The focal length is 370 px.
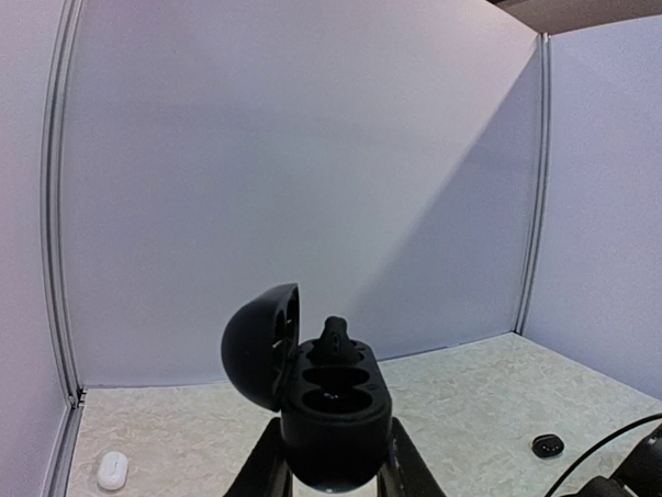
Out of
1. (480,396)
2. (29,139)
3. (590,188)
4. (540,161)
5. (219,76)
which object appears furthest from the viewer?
(540,161)

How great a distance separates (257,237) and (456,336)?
1.969 feet

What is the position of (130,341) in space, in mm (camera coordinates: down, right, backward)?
(175, -375, -616)

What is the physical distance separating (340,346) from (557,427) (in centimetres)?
69.2

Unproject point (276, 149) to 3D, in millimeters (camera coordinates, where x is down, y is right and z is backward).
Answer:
(-181, -101, -665)

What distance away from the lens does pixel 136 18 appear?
1.674ft

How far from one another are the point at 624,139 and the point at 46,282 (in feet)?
4.273

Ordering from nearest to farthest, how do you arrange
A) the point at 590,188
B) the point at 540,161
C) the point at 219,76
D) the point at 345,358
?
the point at 345,358
the point at 219,76
the point at 590,188
the point at 540,161

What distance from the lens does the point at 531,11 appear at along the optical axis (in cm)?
165.4

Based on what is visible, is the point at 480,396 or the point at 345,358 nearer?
the point at 345,358

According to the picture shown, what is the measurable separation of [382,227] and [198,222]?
37.9 centimetres

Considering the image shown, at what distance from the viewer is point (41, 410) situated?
42.2 cm

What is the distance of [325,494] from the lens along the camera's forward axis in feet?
1.379

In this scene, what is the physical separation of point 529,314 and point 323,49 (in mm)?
947

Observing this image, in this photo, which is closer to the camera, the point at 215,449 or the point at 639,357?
the point at 215,449

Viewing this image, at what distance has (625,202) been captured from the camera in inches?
29.14

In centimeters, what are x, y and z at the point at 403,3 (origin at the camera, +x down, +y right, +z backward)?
(-55.0, 16.3, -70.6)

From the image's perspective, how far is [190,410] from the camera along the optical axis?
0.571m

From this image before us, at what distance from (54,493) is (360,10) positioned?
994 millimetres

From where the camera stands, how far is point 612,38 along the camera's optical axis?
0.698 meters

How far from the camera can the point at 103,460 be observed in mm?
387

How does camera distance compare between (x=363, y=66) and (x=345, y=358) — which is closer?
(x=345, y=358)

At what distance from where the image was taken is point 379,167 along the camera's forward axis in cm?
75.9
